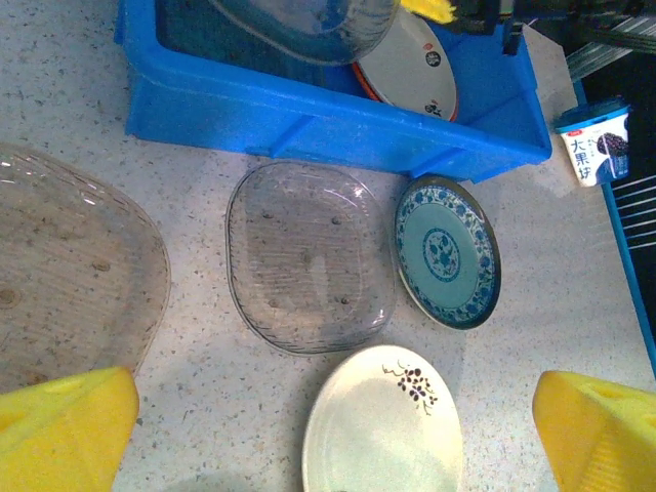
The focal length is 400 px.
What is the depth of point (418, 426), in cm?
32.8
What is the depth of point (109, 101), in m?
0.254
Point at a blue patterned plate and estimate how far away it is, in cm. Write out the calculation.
Location: (449, 261)
Edges: (437, 177), (459, 328)
Size in pixels = √((459 - 437)² + (328 - 177)²) = 153 px
Physical size ≈ 14.7 cm
Depth = focal length × physical size / size in pixels = 400 × 14.7 / 153 = 38.4 cm
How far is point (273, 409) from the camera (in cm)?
26.4
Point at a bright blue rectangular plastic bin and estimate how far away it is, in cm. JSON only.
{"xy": [195, 101], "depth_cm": 21.9}
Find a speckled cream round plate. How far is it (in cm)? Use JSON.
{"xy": [383, 425], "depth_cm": 30.8}
